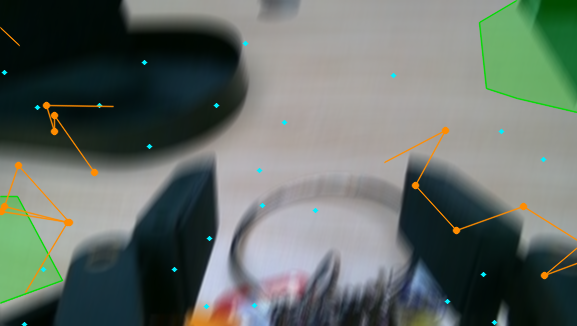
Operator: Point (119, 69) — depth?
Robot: 339 millimetres
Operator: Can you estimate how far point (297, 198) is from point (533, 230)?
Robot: 116 millimetres
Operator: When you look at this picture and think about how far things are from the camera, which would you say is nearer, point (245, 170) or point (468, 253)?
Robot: point (468, 253)
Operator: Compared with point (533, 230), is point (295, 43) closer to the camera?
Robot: no
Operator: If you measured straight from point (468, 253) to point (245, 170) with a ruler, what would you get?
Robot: 160 millimetres
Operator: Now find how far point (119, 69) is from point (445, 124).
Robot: 292 millimetres
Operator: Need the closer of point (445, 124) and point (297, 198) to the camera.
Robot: point (297, 198)
